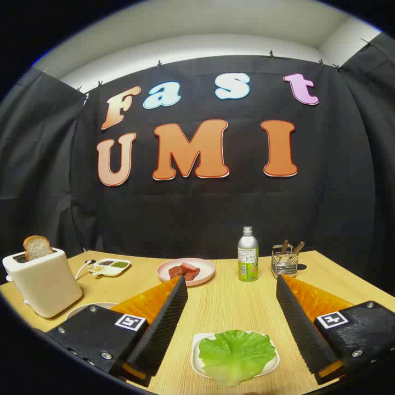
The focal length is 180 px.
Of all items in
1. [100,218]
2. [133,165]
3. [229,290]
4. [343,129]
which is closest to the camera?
[229,290]

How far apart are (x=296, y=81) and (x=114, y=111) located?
1.12 metres

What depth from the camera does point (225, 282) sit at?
1.656 feet

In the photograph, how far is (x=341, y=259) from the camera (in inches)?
23.42

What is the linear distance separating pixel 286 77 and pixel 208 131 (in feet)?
1.92

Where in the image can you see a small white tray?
(197,362)

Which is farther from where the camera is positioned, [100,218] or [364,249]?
[100,218]

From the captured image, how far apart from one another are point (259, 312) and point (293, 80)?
1.17 m

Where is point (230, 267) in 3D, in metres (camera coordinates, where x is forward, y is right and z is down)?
(0.621, 0.116, 0.305)

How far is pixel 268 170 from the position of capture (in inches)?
28.89

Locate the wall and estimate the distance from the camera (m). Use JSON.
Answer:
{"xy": [369, 192], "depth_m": 0.535}

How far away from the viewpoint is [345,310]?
4.8cm

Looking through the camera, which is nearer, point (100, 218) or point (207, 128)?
point (207, 128)

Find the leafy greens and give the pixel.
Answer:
(235,354)

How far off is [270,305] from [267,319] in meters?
0.06

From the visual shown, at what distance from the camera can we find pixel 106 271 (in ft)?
1.82

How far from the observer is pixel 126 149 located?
928mm

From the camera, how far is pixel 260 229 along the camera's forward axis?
2.464ft

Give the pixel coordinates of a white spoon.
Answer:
[78,273]

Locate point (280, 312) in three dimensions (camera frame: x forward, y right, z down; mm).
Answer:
(298, 175, 305)

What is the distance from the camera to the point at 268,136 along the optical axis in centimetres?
72.6
